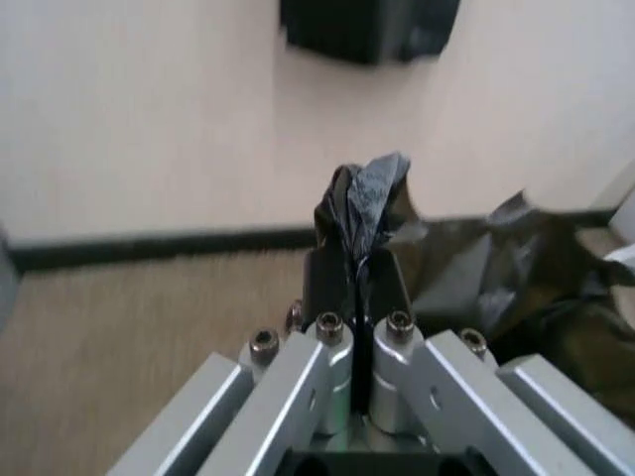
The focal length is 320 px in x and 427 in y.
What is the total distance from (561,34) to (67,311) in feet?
3.07

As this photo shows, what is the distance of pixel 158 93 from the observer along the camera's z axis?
46.7 centimetres

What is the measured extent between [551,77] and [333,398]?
2.403 feet

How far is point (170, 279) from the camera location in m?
0.62

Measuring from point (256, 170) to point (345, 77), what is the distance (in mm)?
195

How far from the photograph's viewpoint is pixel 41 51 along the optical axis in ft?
1.33

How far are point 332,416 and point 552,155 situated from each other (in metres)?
0.86

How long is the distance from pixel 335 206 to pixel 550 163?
0.83m

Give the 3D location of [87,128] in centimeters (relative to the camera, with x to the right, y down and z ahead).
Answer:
(-33.9, -12.2, 47.1)

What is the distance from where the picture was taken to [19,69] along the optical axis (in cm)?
41.2

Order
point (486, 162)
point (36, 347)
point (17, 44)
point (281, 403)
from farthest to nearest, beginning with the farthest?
1. point (486, 162)
2. point (36, 347)
3. point (17, 44)
4. point (281, 403)

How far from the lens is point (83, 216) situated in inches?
21.61

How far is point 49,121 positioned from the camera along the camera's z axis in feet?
1.49

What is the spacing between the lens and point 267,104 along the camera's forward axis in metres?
0.52

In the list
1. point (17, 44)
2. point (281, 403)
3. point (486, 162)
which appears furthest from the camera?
point (486, 162)

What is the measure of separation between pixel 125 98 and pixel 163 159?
88 mm

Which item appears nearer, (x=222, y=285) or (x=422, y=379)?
(x=422, y=379)

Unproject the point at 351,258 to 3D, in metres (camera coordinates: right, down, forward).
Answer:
(0.013, 0.006, 0.118)

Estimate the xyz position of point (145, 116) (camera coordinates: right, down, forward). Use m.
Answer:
(-0.259, -0.138, 0.481)

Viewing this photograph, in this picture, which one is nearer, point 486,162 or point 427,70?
point 427,70

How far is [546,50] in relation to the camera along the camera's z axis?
22.59 inches

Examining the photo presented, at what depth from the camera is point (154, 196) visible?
560 millimetres

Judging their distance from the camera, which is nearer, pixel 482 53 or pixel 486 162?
pixel 482 53
